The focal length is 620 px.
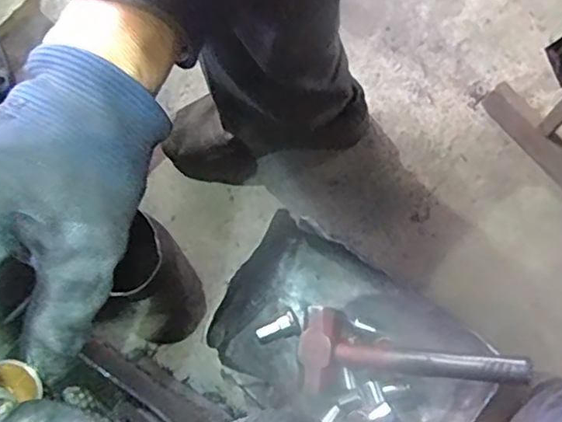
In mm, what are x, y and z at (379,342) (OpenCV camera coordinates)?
(112, 149, 699)

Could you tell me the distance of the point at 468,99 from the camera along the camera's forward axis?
2.601ft

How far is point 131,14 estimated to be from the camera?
257mm

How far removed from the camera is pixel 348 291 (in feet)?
2.41

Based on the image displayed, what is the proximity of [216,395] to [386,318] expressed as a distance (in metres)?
0.22

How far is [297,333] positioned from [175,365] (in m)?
0.15

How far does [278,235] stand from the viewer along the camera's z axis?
0.75 m

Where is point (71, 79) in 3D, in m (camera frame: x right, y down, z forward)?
(-0.084, -0.053, 0.248)

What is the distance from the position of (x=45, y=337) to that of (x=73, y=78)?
0.10 m

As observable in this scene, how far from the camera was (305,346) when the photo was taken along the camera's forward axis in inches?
27.54

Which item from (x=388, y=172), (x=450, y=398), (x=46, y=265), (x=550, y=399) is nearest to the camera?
(x=46, y=265)

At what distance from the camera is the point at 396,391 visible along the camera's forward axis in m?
0.70

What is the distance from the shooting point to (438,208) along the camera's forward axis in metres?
0.77

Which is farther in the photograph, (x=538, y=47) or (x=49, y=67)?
(x=538, y=47)

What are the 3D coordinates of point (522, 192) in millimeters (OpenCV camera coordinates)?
(295, -23, 758)

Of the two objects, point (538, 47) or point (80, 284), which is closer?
point (80, 284)

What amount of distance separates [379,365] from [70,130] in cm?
51.8

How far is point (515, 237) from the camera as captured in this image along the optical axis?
29.25 inches

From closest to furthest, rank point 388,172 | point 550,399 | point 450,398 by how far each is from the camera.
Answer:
point 550,399 < point 450,398 < point 388,172

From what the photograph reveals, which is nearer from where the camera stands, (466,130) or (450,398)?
(450,398)

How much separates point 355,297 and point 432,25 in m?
0.38

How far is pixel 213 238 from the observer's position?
770mm
